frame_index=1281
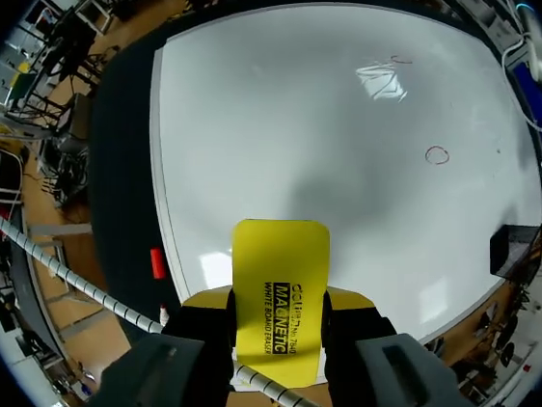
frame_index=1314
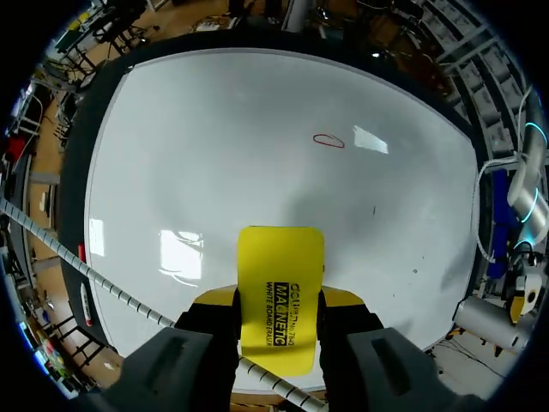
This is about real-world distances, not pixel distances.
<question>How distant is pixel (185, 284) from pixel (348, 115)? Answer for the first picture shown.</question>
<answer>The 3D distance between pixel (348, 115) and pixel (185, 284) comes to 0.280 m.</answer>
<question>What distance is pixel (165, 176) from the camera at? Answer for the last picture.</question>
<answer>The distance between the lens and pixel (165, 176) is 0.189 m.</answer>
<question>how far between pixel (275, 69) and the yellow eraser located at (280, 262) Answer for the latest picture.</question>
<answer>The distance of pixel (275, 69) from the yellow eraser located at (280, 262) is about 0.256 m.</answer>
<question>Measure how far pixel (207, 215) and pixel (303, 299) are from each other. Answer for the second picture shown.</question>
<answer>As the crow flies, pixel (207, 215) to pixel (303, 299) is 0.147 m.</answer>
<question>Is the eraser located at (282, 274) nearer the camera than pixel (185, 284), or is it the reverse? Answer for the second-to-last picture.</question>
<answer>Of pixel (185, 284) and the eraser located at (282, 274), the one nearer the lens is the eraser located at (282, 274).</answer>
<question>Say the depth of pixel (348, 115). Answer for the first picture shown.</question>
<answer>Pixel (348, 115) sits 0.209 m from the camera.</answer>
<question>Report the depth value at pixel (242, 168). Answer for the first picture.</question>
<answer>The range from the camera to pixel (242, 168) is 0.217 m.</answer>
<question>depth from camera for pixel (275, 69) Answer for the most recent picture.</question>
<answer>From where the picture was taken, pixel (275, 69) is about 0.204 m away.</answer>
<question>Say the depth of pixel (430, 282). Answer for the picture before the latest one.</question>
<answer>In camera coordinates, pixel (430, 282) has a depth of 0.190 m.</answer>
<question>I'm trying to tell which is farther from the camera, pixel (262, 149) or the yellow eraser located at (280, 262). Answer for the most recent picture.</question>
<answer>Between pixel (262, 149) and the yellow eraser located at (280, 262), the greater distance from the camera belongs to pixel (262, 149).</answer>
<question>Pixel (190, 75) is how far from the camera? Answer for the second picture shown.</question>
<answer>The distance from the camera to pixel (190, 75) is 0.192 m.</answer>
